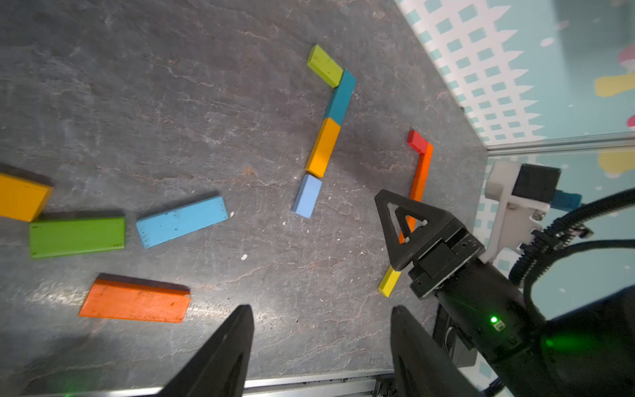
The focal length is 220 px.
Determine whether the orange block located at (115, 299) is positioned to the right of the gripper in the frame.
No.

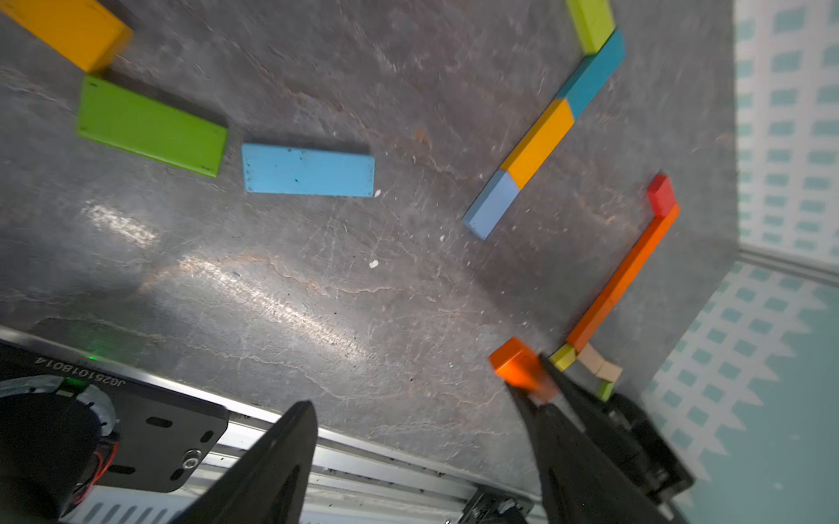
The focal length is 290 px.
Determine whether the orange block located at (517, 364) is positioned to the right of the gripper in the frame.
Yes.

